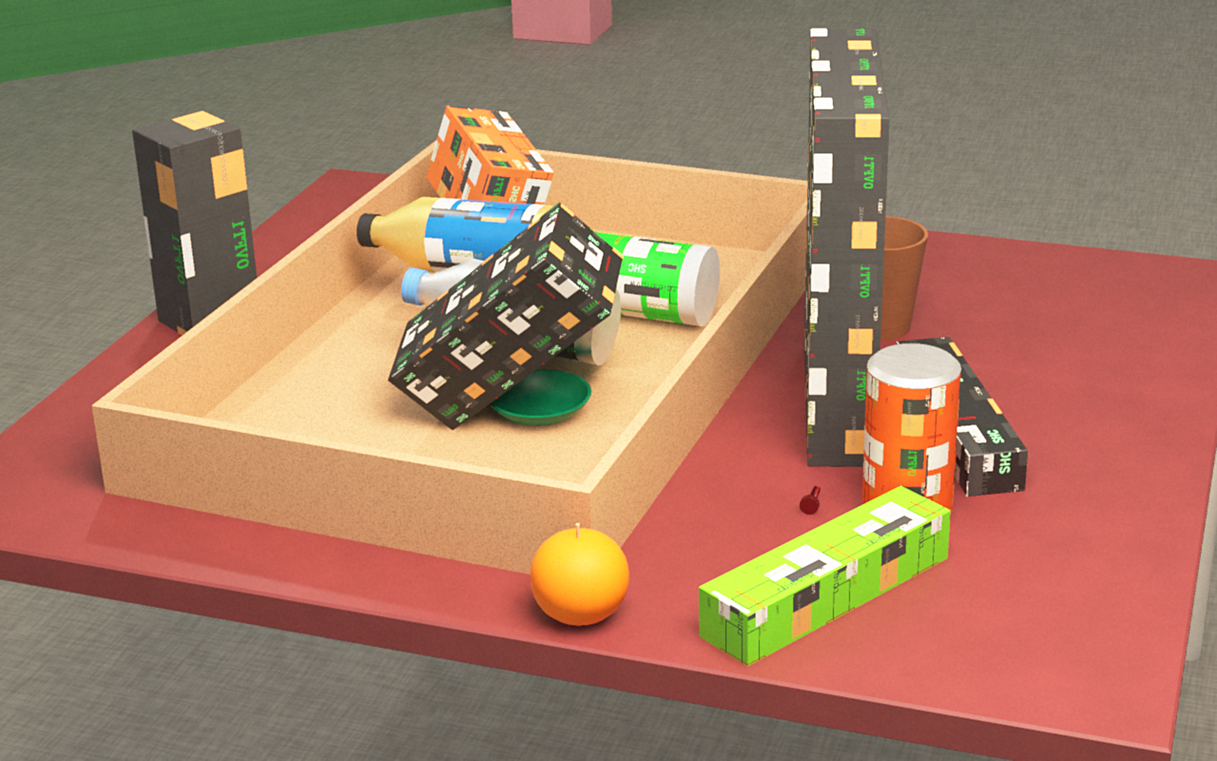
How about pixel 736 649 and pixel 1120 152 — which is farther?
pixel 1120 152

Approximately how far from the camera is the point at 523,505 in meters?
1.412

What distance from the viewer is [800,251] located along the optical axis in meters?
1.816

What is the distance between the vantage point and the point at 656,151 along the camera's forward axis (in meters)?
4.143

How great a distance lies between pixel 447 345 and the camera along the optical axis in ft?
5.133

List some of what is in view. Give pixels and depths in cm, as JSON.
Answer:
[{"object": "box", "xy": [194, 215], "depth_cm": 174.0}]

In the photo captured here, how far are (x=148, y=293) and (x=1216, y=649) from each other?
1.941 meters

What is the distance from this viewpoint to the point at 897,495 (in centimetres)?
144.2

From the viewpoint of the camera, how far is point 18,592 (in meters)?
2.722

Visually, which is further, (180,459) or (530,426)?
(530,426)

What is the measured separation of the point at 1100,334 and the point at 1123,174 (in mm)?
2315

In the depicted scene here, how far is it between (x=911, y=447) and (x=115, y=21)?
362.9 centimetres

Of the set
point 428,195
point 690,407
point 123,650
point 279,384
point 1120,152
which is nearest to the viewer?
point 690,407

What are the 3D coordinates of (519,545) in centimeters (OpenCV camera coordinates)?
(-6.2, 11.6, 142.9)

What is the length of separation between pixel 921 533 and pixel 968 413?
0.180 meters

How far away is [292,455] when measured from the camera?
57.84 inches

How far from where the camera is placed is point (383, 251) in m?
1.916

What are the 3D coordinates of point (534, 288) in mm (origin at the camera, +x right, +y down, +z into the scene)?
(-55, -68, 1515)
